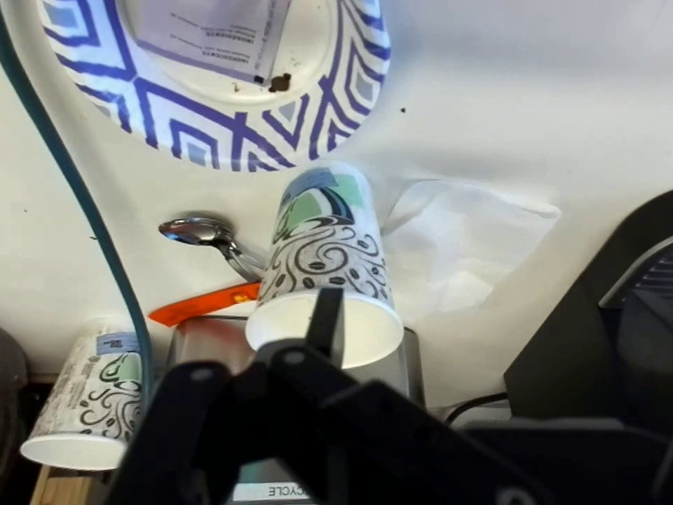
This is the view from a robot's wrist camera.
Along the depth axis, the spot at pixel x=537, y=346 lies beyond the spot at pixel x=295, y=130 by 24 centimeters.
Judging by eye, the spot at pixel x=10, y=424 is 52 centimeters from the camera.
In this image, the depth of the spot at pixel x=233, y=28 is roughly 26 centimeters.
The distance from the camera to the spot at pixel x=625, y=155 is 33 centimeters.
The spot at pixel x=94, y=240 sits 41 centimeters from the camera.
